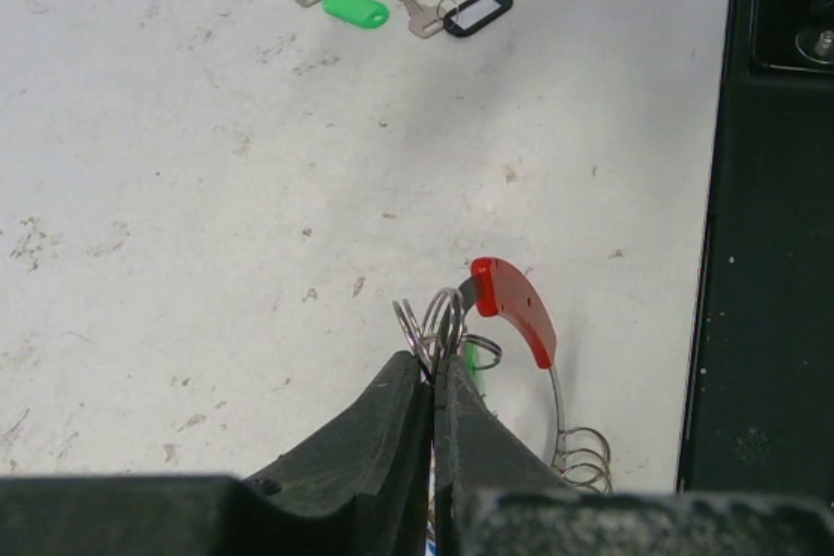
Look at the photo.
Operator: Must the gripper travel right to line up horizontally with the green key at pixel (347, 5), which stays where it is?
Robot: No
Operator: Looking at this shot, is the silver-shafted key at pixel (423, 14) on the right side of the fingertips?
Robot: No
